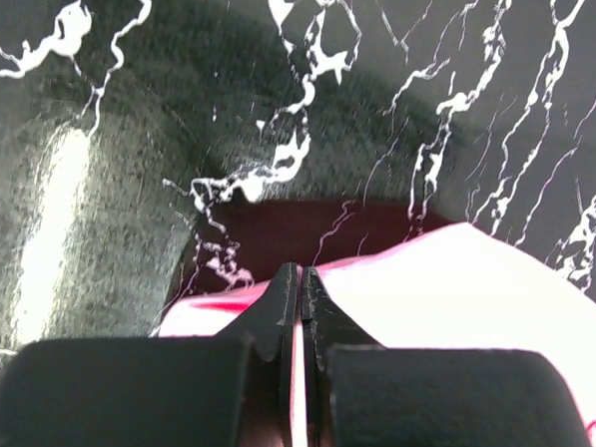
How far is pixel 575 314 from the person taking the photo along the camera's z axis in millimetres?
324

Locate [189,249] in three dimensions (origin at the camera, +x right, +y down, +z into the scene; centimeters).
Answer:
(-5.5, 1.3, 19.8)

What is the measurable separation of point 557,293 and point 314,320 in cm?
30.5

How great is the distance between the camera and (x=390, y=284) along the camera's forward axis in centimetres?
24.1

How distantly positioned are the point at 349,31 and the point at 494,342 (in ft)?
0.826

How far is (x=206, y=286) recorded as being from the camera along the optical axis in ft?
0.678

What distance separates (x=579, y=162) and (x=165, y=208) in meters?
0.277

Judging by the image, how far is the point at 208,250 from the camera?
201mm

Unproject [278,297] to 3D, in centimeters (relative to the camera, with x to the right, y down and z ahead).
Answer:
(-0.6, 2.1, 10.8)

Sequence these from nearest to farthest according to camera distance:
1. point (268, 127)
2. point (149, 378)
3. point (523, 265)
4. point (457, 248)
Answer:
point (149, 378)
point (268, 127)
point (457, 248)
point (523, 265)

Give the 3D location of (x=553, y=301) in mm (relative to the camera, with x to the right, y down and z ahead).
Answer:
(210, 64, 312)

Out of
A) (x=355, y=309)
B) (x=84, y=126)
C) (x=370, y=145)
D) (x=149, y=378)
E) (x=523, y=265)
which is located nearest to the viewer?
(x=149, y=378)

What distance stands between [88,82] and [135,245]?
0.246 feet

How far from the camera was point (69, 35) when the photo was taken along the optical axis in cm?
15.6

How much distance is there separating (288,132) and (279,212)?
4.2 centimetres

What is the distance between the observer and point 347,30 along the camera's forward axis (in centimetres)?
19.0

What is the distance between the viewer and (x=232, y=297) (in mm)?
211

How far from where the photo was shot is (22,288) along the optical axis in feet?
0.585

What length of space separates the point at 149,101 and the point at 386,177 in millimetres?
129

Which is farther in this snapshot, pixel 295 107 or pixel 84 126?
pixel 295 107

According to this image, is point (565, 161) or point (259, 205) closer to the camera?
point (259, 205)

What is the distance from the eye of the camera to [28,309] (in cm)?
18.2

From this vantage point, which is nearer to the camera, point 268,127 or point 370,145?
point 268,127
